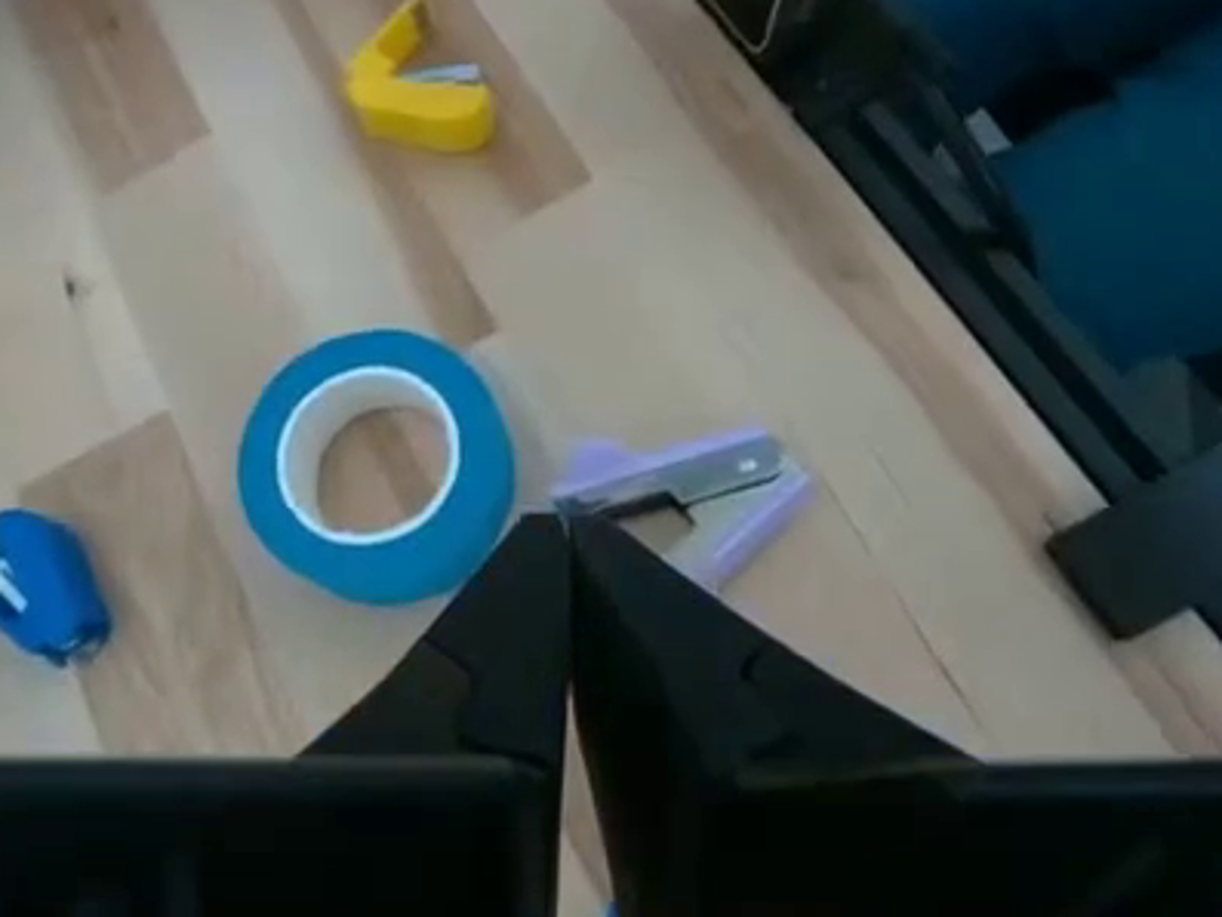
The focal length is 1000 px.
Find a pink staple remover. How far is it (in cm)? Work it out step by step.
Position in the image: (727, 478)
Opposite edges: (603, 441), (778, 532)
Span in pixels = √((778 − 603)² + (532 − 441)²) = 197 px
Real span ≈ 4.6 cm
Distance = focal length × real span / span in pixels = 1000 × 4.6 / 197 = 23.4 cm
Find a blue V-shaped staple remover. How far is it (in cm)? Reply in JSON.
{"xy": [35, 598], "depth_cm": 23.7}
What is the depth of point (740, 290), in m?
0.256
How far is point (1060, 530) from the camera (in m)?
0.224
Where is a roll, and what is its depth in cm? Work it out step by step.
Position in the image: (380, 370)
Opposite edges: (238, 466), (512, 466)
Span in pixels = 512 − 238 = 274 px
Real span ≈ 6.4 cm
Distance = focal length × real span / span in pixels = 1000 × 6.4 / 274 = 23.4 cm
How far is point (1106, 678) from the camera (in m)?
0.212
